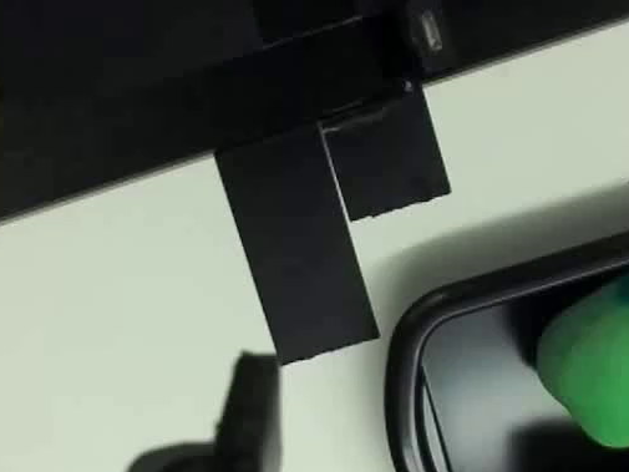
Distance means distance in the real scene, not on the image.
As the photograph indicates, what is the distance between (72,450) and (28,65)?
191 millimetres

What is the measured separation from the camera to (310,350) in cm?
44.8

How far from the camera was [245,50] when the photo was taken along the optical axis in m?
0.464

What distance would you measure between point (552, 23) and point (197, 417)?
0.281 meters

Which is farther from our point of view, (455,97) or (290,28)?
(290,28)

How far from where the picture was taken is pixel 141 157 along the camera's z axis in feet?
4.224

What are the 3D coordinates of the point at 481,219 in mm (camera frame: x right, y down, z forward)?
(81, -8, 440)

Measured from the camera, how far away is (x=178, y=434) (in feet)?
1.483

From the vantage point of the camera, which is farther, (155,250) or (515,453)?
(515,453)

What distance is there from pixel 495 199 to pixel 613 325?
0.272 feet

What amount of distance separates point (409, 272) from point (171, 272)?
11.4cm

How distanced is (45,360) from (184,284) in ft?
0.252

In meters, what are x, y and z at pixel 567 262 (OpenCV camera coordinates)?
(0.116, 0.012, 0.413)

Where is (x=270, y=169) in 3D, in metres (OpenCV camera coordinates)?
(-0.020, -0.031, 0.430)

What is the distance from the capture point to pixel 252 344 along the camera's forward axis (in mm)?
445

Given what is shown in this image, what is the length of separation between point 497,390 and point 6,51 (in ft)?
0.968

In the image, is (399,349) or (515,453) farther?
(515,453)

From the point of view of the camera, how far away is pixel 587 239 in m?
0.445

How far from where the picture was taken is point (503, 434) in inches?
18.16

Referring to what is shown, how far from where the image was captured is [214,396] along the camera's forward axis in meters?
0.449

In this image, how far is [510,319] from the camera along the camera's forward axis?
44.9 cm
